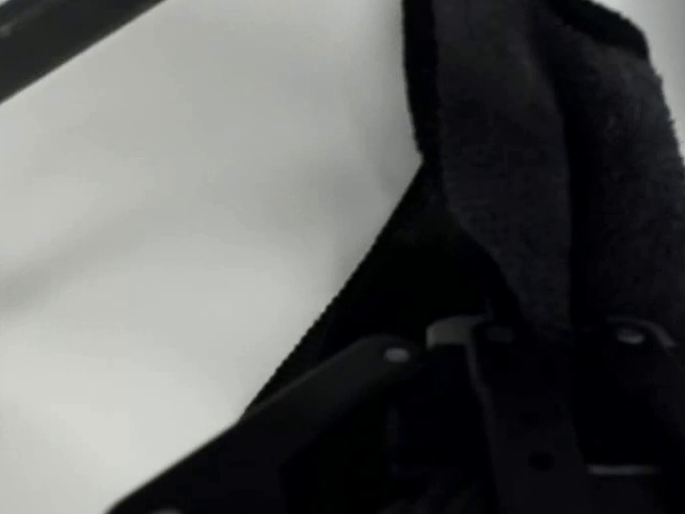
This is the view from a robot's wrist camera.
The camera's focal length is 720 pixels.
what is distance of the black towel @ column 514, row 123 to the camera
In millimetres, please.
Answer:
about 134 millimetres
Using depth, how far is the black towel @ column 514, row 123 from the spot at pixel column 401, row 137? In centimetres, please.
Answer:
about 5.2 centimetres
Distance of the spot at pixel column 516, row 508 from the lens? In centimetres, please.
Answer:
about 7.8 centimetres
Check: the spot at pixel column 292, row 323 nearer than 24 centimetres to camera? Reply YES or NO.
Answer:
YES
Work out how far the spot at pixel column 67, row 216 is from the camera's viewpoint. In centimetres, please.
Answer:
about 19.3 centimetres
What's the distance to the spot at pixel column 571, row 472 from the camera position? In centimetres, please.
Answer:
about 8.7 centimetres
